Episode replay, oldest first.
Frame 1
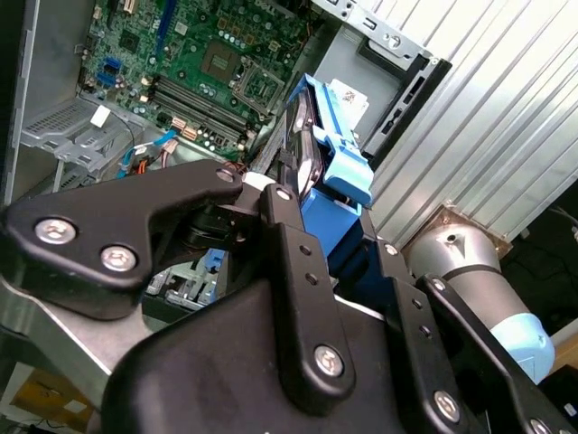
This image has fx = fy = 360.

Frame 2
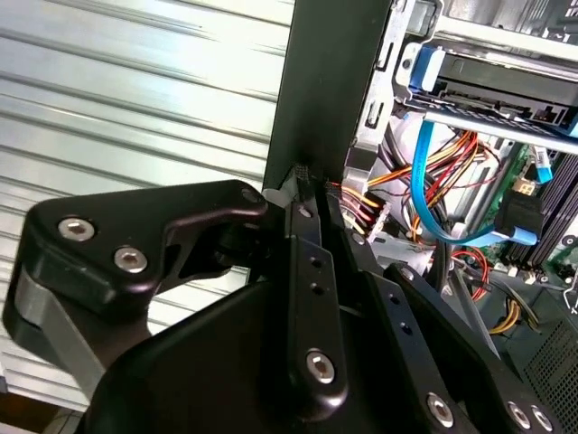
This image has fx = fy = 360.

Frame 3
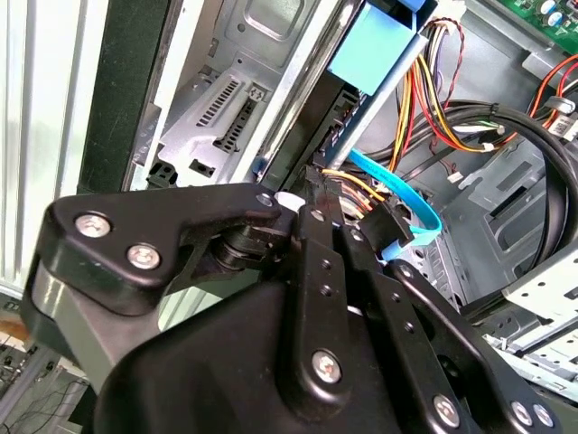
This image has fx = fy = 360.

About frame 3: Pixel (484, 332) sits 22.5cm from the camera.
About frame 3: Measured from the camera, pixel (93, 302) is 6.7cm away.
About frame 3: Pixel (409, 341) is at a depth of 8.1cm.
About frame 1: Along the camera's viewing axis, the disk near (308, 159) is 14.0cm out.
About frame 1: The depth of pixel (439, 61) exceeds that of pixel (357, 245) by 18.3cm.
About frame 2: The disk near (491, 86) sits 15.6cm from the camera.
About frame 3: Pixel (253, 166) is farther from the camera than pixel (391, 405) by 10.2cm.
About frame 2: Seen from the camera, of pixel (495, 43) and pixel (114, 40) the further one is pixel (114, 40).
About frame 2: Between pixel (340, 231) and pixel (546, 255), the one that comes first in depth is pixel (340, 231).
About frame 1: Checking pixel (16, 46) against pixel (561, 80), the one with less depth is pixel (16, 46).
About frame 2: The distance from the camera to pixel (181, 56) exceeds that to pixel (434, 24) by 17.1cm.
